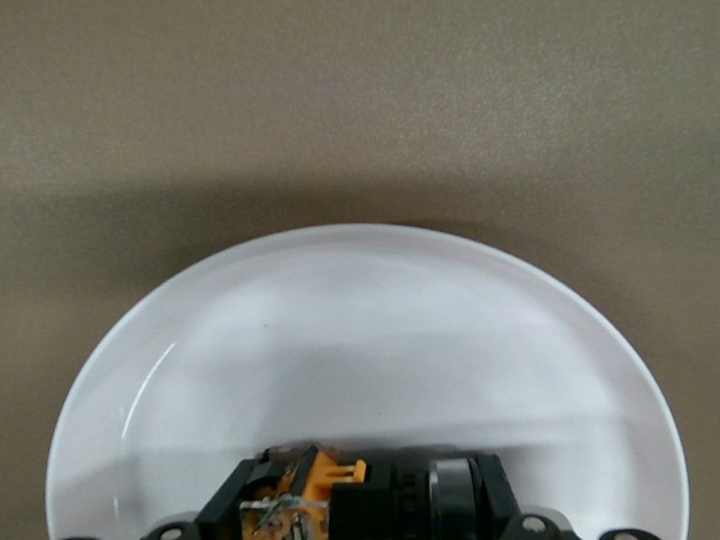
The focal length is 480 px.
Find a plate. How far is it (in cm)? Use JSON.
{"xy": [356, 338], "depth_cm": 13.6}
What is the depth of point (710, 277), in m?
0.139
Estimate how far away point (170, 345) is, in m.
0.132
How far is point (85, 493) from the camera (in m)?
0.139
